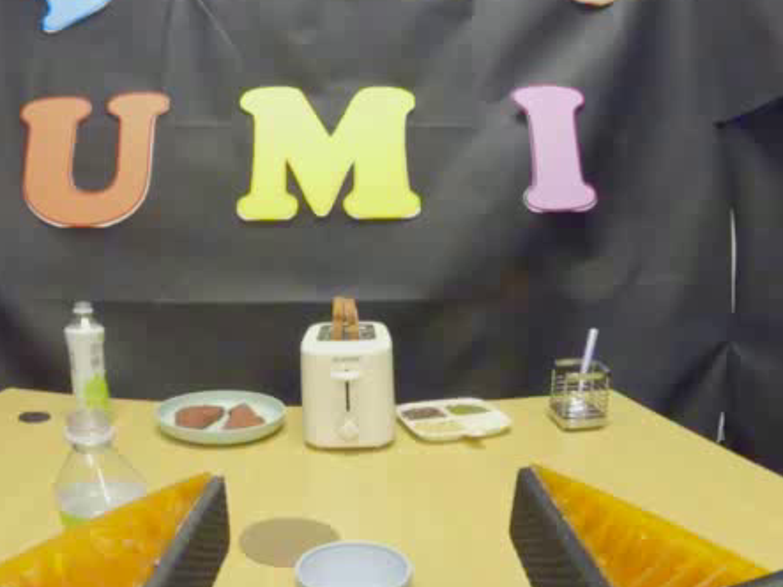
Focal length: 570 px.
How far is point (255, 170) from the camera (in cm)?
105.8
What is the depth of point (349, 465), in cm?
68.5
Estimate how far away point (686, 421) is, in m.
1.101
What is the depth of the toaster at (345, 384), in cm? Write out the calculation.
Physical size: about 12.4 cm
Endpoints: (301, 387), (393, 382)
Size in the image = sqrt((393 - 301)^2 + (387 - 382)^2) = 92 px
Depth = focal length * physical size / size in the image = 570 * 12.4 / 92 = 76.8 cm
